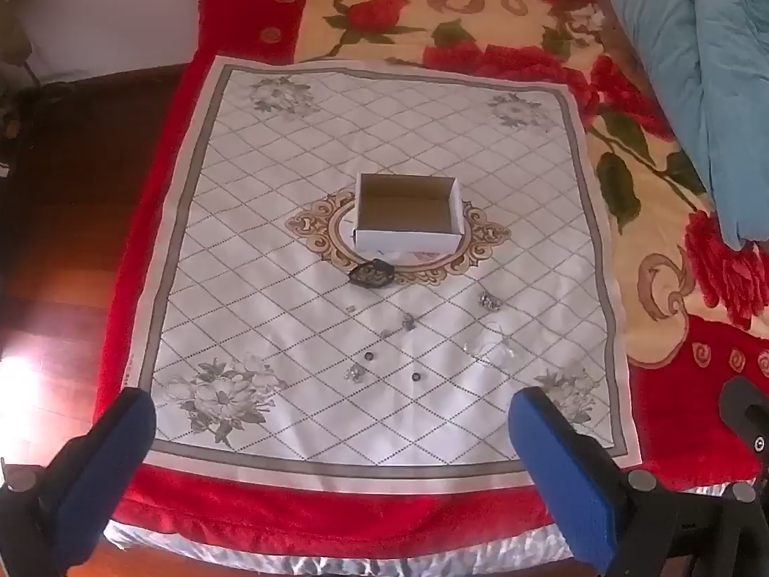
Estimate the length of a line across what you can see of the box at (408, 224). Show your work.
Actual span ≈ 14.6 cm
Edges: (407, 254), (411, 173)
Apparent span = √((411 − 407)² + (254 − 173)²) = 81 px
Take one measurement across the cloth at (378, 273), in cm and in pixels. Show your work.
Actual span ≈ 8.0 cm
Edges: (348, 273), (395, 273)
Apparent span = 395 − 348 = 47 px
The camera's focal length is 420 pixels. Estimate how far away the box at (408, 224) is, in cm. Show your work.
Depth = focal length × actual span / apparent span = 420 × 14.6 / 81 = 75.7 cm
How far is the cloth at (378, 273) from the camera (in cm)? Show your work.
Depth = focal length × actual span / apparent span = 420 × 8.0 / 47 = 71.5 cm
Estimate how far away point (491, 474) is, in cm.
55.3
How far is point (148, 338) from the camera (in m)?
0.659
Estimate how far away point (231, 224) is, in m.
0.755
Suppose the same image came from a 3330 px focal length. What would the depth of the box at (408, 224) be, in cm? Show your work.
Depth = focal length × actual span / apparent span = 3330 × 14.6 / 81 = 600.2 cm
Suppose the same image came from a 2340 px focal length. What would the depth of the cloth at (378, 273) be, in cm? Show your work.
Depth = focal length × actual span / apparent span = 2340 × 8.0 / 47 = 398.3 cm
